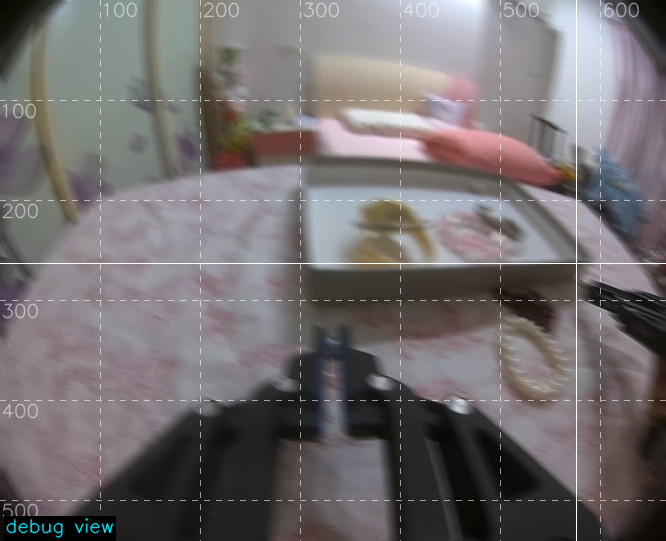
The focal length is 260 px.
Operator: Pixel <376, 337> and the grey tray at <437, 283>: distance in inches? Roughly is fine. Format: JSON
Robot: {"result_in": 2}
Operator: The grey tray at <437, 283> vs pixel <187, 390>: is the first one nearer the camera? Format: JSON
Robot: {"result": false}
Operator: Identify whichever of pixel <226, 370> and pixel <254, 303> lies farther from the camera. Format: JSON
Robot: {"result": "pixel <254, 303>"}
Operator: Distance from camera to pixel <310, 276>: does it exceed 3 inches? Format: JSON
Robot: {"result": true}
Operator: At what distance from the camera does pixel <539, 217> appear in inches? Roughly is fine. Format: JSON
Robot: {"result_in": 11}
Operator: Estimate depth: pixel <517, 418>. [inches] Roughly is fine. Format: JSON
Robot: {"result_in": 4}
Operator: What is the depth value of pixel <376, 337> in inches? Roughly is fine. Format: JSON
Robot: {"result_in": 6}
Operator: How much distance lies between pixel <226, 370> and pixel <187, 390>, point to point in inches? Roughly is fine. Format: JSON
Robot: {"result_in": 1}
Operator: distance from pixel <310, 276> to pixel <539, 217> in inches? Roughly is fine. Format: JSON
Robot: {"result_in": 13}
